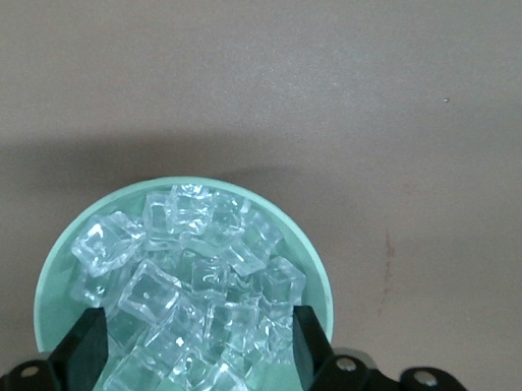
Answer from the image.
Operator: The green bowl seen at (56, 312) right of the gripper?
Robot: no
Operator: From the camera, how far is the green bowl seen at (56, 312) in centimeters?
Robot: It's roughly 18.4 cm from the lens.
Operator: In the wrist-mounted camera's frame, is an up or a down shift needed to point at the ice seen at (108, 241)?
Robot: Needs to go up.
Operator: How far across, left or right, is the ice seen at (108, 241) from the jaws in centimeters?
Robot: My estimate is 4.4 cm to the left.
